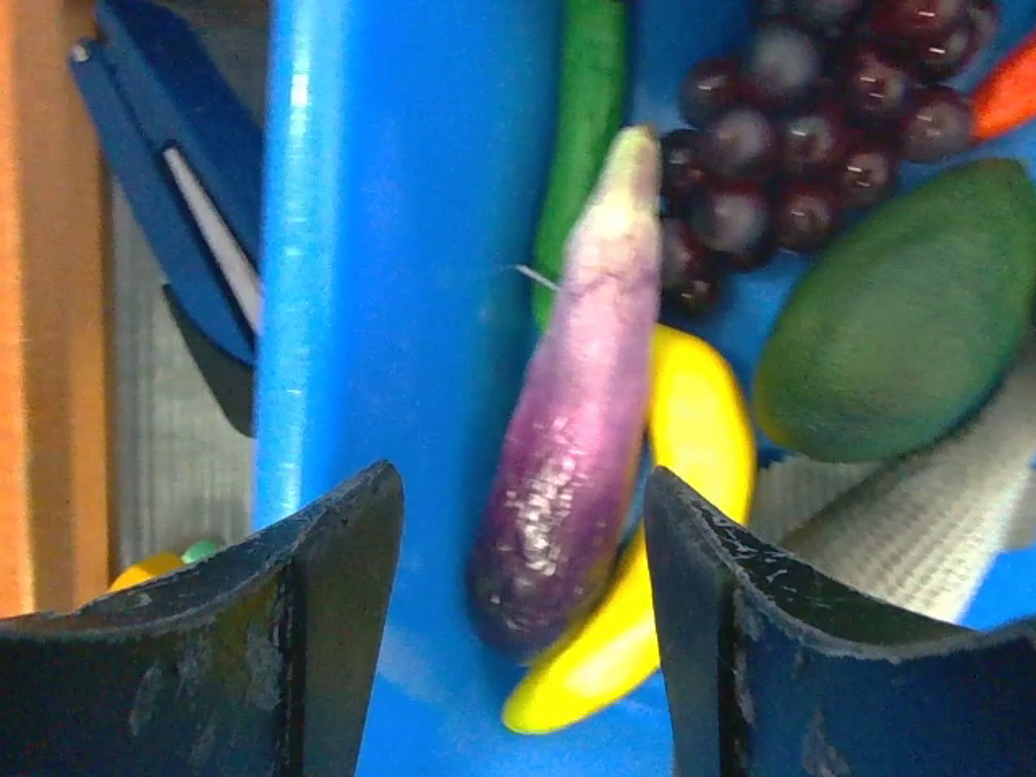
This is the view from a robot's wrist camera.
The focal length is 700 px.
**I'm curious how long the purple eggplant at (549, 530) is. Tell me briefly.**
It's about 16 cm long.

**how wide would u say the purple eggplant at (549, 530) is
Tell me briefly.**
Looks like 4 cm.

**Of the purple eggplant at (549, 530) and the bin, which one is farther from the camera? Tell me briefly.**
I think the purple eggplant.

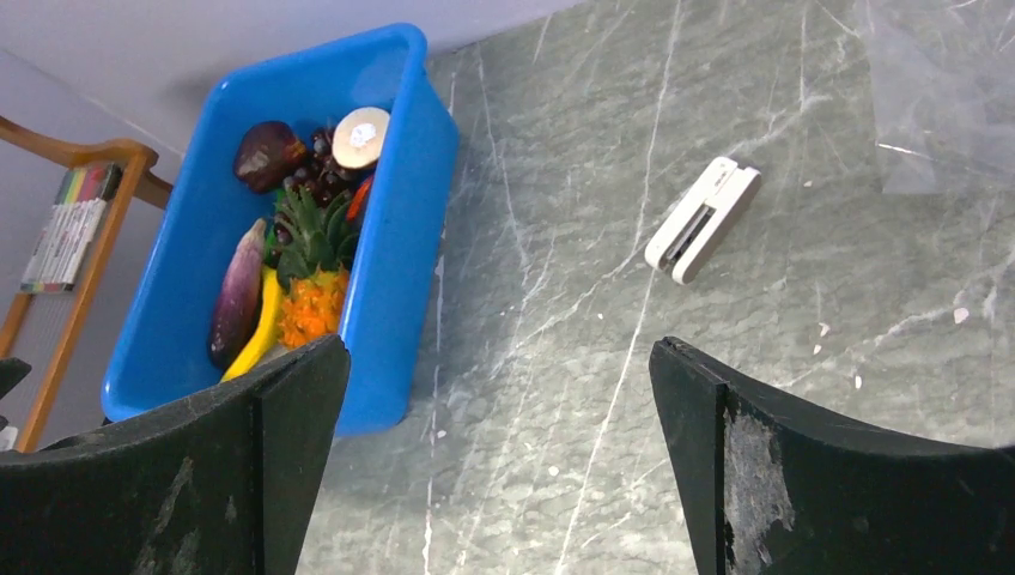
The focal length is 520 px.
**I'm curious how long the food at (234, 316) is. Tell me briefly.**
It's about 17 cm long.

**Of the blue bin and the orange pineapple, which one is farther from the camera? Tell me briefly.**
I think the blue bin.

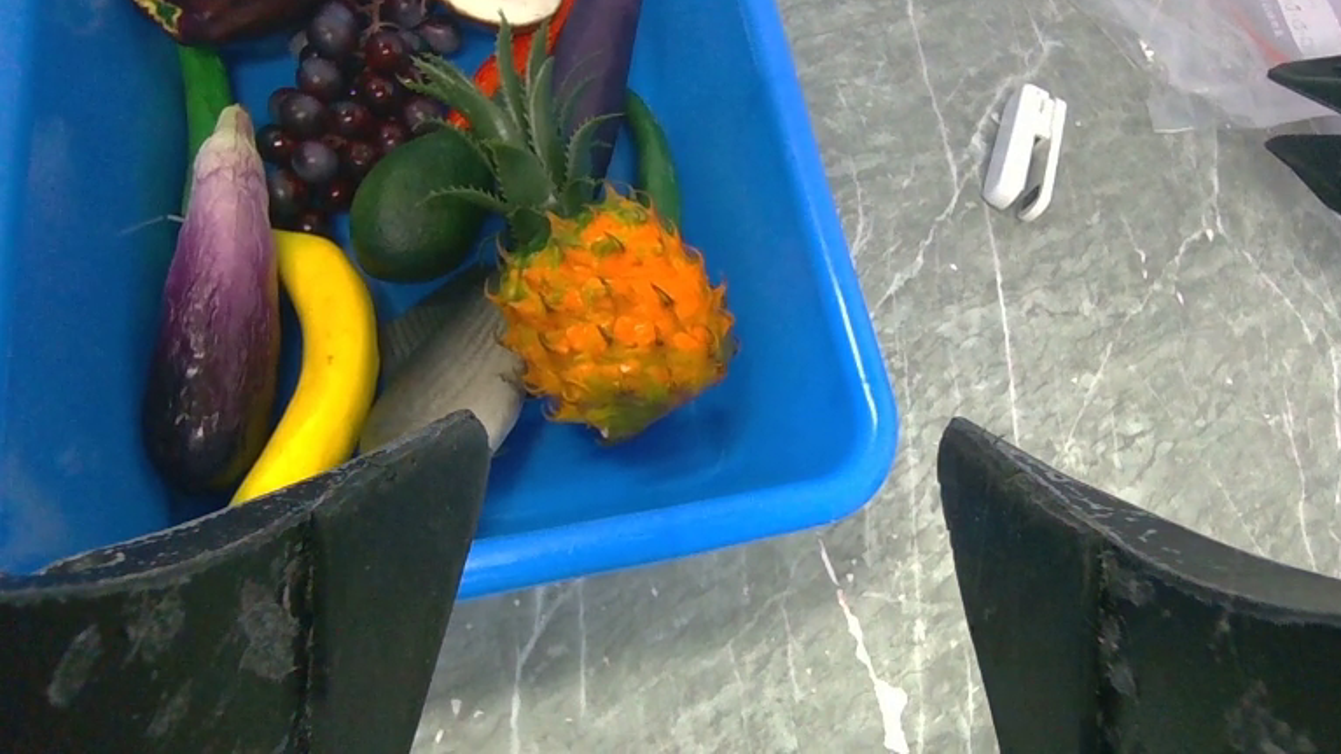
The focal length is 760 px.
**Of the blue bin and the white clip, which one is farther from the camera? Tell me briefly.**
I think the white clip.

